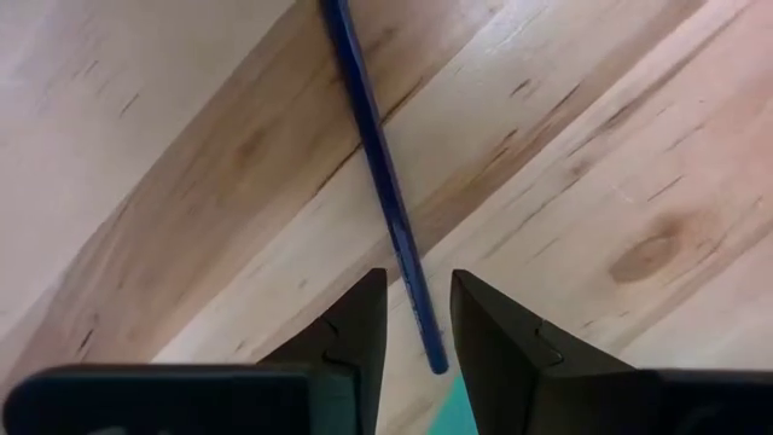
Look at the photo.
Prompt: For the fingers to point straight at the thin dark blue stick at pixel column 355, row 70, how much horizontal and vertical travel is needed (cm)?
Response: 2.0 cm left, then 5.8 cm up

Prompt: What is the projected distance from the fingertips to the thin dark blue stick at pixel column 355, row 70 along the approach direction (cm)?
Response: ~2.7 cm

